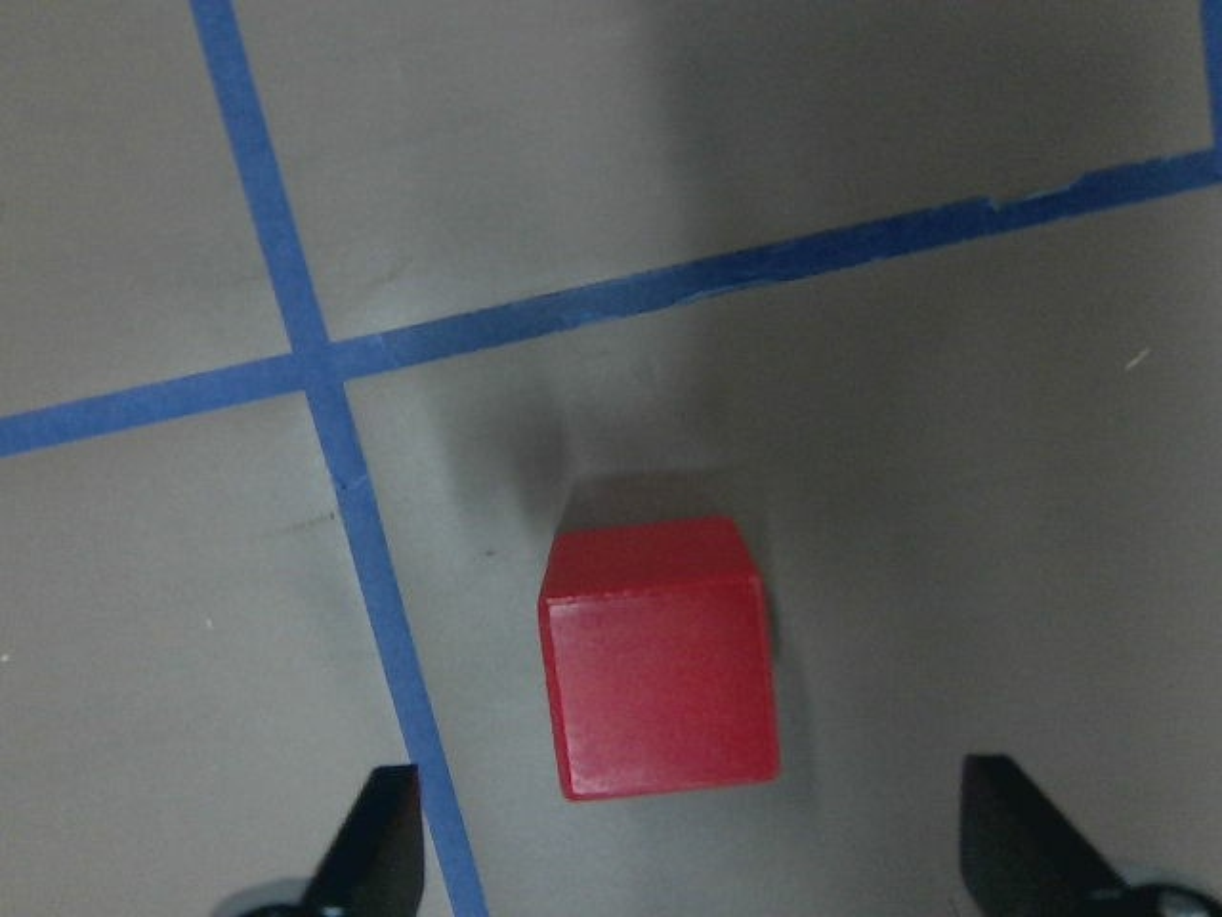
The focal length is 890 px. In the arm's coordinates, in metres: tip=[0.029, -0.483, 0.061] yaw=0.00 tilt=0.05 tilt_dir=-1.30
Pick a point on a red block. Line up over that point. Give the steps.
Red block: pixel (652, 610)
Going straight down, the gripper lands at: (672, 702)
Error right in the picture ≈ -0.004 m
Error up in the picture ≈ 0.021 m
Picture right, in the arm's axes = (cos(yaw), sin(yaw)) = (cos(0.00), sin(0.00)) = (1.000, 0.000)
Picture up, in the arm's axes = (-sin(yaw), cos(yaw)) = (0.000, 1.000)
Move = error right · picture right + error up · picture up = -0.004 · (1.000, 0.000) + 0.021 · (0.000, 1.000) = (-0.004, 0.021) m
Goal = tip + move = (0.029, -0.483) + (-0.004, 0.021) = (0.025, -0.462) m
Distance to move = √((-0.004)² + 0.021²) = 0.021 m
Lined up to begin with (within 0.02 m)? 0.021 ≥ 0.02, so no
